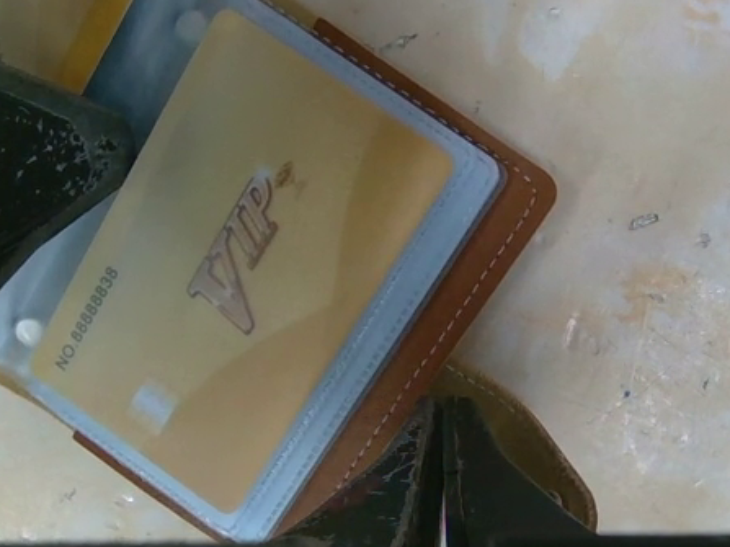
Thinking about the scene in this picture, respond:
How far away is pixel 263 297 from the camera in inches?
5.55

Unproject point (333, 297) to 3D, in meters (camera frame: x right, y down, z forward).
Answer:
(-0.005, 0.005, 0.138)

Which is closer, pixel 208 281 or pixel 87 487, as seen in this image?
pixel 208 281

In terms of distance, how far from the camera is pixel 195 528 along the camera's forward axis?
16.5 centimetres

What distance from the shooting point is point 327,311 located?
0.454 ft

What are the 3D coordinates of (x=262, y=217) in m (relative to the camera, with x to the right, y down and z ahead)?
(-0.019, -0.010, 0.139)

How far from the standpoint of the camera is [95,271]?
0.149 meters

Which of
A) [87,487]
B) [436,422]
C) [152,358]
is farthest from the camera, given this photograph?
[87,487]

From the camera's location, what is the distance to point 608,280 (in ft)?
0.463

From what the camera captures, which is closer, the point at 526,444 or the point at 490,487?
the point at 490,487

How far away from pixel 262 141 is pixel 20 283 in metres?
0.060

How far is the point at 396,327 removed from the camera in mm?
137

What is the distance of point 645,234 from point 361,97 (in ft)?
0.205

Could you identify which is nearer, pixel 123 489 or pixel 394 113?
pixel 394 113

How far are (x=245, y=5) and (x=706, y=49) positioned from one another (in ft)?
0.291

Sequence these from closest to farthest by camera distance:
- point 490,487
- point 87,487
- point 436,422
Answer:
point 490,487, point 436,422, point 87,487

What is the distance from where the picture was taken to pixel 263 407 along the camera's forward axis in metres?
0.144

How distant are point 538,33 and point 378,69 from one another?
1.28 inches

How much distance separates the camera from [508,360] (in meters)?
0.147

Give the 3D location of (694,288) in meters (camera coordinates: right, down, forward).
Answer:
(0.068, 0.003, 0.138)

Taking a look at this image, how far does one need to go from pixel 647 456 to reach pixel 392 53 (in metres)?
0.100

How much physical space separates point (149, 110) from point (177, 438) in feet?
0.214

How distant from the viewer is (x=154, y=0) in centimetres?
14.3
